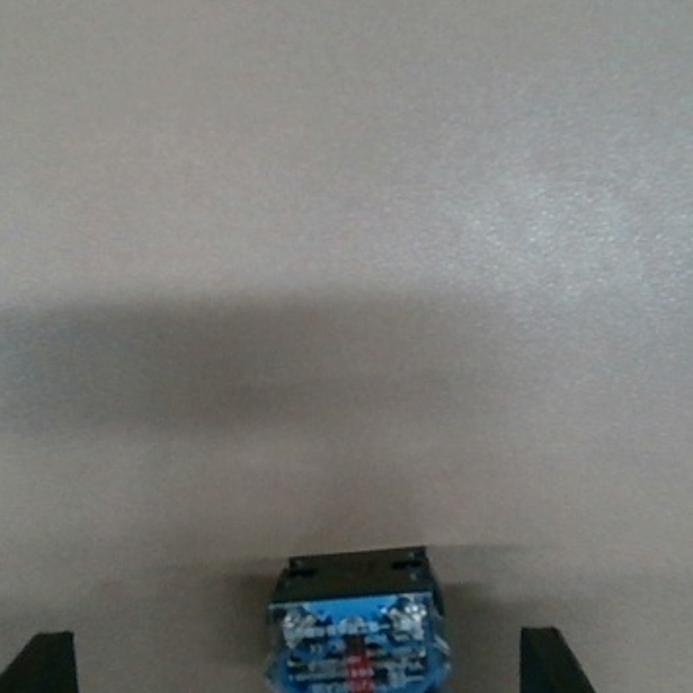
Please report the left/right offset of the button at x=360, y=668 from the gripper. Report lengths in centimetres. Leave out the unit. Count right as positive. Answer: +1.3
